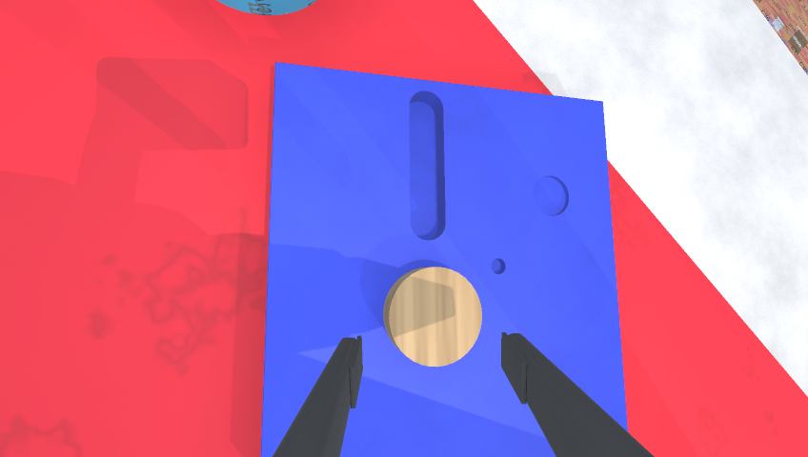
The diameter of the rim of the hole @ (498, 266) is 0.9 cm.
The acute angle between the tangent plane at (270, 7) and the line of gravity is 12°.
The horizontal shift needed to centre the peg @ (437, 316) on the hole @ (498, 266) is 4.7 cm.
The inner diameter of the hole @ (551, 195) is 2.4 cm.
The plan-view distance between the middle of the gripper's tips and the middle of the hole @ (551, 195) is 11.8 cm.
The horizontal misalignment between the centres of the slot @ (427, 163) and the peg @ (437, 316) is 7.9 cm.
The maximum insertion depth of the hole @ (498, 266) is 0.5 cm.
